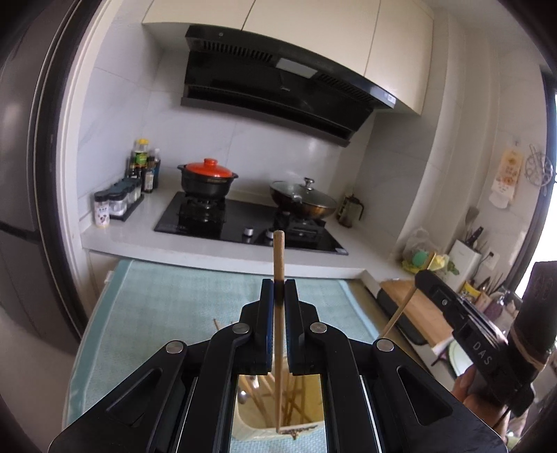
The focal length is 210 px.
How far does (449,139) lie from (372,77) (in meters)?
0.487

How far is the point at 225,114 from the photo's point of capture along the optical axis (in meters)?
0.936

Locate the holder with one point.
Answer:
(244, 417)

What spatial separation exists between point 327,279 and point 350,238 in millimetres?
371

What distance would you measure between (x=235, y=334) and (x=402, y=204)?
103.4 cm

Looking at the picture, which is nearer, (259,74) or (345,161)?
(259,74)

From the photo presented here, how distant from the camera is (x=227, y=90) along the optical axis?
77.3cm

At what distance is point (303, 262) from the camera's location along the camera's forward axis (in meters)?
0.721

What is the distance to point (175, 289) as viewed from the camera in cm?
51.1

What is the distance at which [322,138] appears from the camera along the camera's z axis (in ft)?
3.375

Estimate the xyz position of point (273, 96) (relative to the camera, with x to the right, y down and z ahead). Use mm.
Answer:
(-15, -594, 819)

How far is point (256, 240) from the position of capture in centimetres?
76.1

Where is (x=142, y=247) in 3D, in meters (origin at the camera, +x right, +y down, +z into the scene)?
(-0.390, 0.050, 0.538)

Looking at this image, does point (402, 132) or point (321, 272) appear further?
point (402, 132)

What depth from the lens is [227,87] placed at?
0.761 m

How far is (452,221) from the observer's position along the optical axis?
2.495 ft

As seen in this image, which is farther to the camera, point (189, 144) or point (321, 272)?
point (189, 144)

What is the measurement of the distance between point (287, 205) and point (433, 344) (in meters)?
0.724
